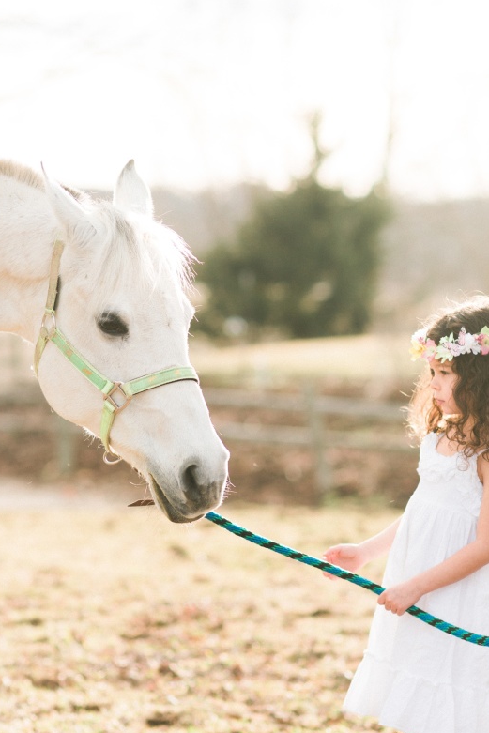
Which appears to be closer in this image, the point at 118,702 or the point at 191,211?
the point at 118,702

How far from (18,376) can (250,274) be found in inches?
201

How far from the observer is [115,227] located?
2.45 metres

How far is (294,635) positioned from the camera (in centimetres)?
474

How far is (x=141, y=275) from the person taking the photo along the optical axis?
94.9 inches

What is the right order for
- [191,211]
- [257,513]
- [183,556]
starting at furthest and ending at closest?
[191,211] > [257,513] > [183,556]

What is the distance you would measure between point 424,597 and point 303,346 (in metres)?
14.5

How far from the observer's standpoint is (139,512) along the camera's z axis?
8.53 m

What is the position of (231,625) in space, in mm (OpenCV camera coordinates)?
(-77, 1556, 4916)

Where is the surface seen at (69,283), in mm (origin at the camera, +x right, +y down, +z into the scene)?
(-517, -244, 2466)

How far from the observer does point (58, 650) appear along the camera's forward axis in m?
4.36

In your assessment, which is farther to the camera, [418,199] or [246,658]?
[418,199]

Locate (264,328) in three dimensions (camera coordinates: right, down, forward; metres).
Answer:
(0.40, -0.76, 17.15)

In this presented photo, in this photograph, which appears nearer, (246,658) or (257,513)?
(246,658)

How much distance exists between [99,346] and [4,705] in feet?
6.74

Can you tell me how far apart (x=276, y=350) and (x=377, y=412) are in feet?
26.0

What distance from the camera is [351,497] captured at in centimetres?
935

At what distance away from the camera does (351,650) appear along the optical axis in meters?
4.44

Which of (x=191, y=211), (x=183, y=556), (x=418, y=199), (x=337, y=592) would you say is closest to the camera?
(x=337, y=592)

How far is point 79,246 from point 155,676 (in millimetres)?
2510

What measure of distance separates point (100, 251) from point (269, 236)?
48.5ft

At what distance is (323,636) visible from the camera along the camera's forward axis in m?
4.69

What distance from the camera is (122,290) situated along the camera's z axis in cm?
241
